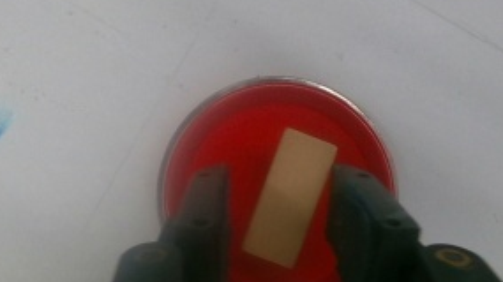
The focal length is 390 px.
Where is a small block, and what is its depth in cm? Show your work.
Pixel: (290, 196)
Opposite edges: (266, 259), (312, 137)
Apparent span = sqrt((312 - 266)^2 + (259 - 137)^2) = 130 px
Real span ≈ 3.5 cm
Distance = focal length * real span / apparent span = 390 * 3.5 / 130 = 10.5 cm
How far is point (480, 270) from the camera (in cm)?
6.6
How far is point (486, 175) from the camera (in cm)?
14.5
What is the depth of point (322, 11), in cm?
14.4
